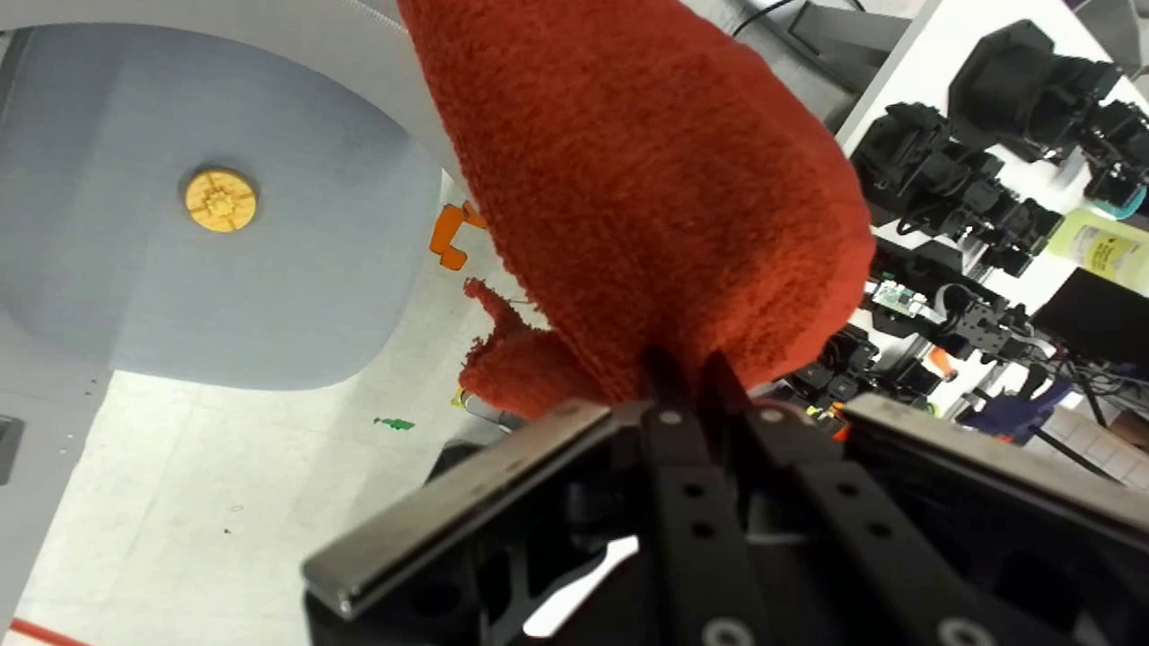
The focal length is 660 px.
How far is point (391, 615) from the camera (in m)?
0.081
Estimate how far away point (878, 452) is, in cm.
12.2
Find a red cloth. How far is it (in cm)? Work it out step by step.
Location: (664, 182)
Endpoints: (480, 208), (838, 150)
Size in pixels = √((838 - 480)² + (208 - 150)²) = 363 px
Physical size ≈ 9.8 cm
Distance from the camera = focal length · physical size / size in pixels = 660 · 9.8 / 363 = 17.8 cm
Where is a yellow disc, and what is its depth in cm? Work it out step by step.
Location: (221, 196)
Endpoints: (220, 170), (220, 231)
Size in pixels = 231 - 170 = 61 px
Physical size ≈ 7.2 cm
Distance from the camera = focal length · physical size / size in pixels = 660 · 7.2 / 61 = 77.9 cm
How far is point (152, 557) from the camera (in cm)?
150.8
